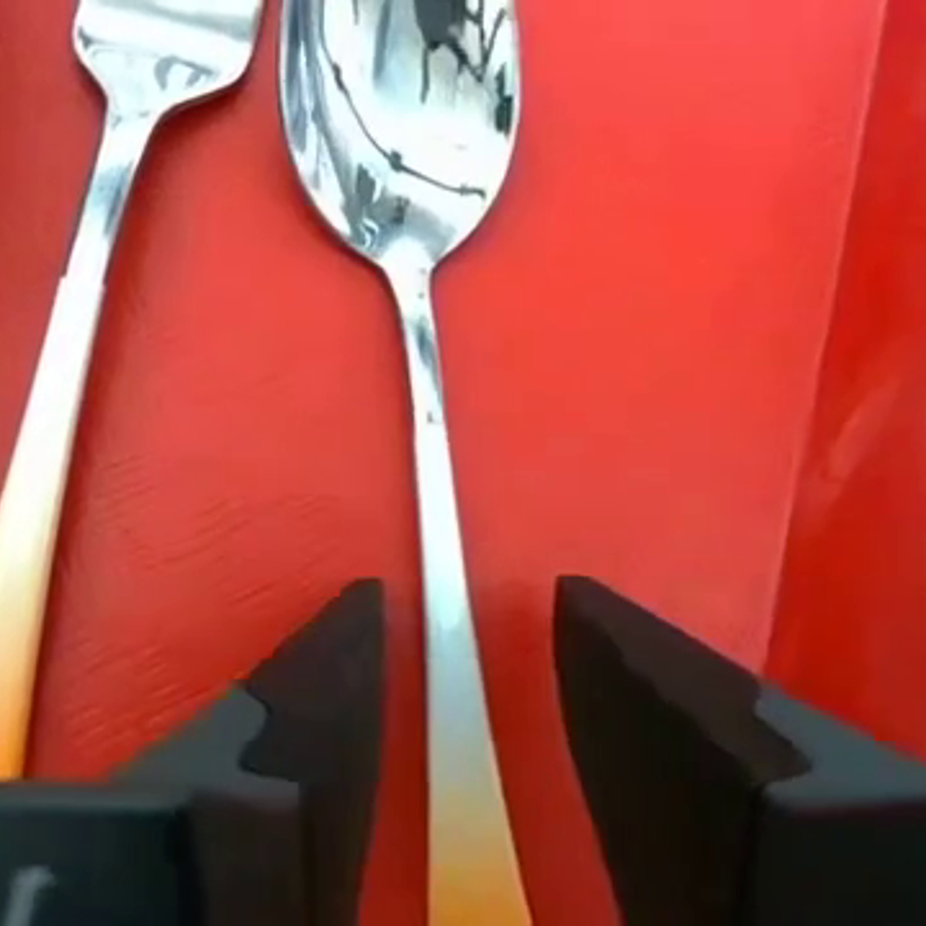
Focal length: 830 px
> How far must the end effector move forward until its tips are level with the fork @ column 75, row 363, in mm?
9
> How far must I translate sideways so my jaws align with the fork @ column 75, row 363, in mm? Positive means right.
-50
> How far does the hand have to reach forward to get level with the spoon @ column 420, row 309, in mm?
20
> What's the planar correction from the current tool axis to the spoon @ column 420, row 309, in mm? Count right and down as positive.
-6, -35
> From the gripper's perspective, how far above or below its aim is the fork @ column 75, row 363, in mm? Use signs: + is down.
-30
